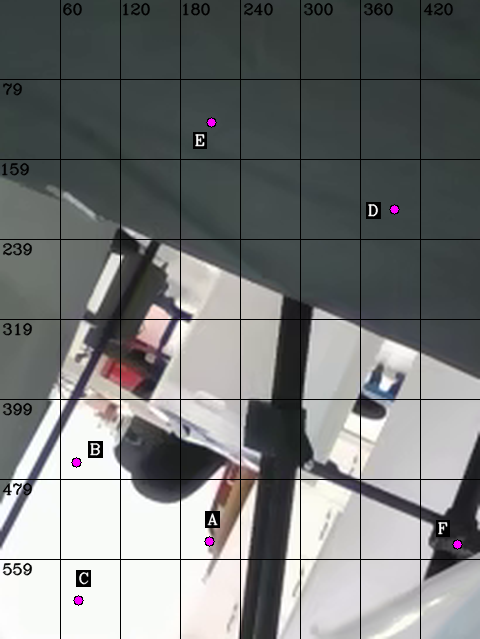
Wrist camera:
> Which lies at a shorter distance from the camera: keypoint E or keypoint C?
Between keypoint E and keypoint C, the lens is nearest to keypoint E.
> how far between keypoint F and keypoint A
The 3D distance between keypoint F and keypoint A comes to 6183 mm.
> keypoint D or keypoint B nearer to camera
Looking at keypoint D and keypoint B, the camera sits closer to keypoint D.
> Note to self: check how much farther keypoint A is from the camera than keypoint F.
Measured from the camera, keypoint A sits behind keypoint F by 6106 mm.
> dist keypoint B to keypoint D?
The 3D distance between keypoint B and keypoint D comes to 6645 mm.
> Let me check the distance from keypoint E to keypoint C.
The vector from keypoint E to keypoint C has a length of 6654 mm.
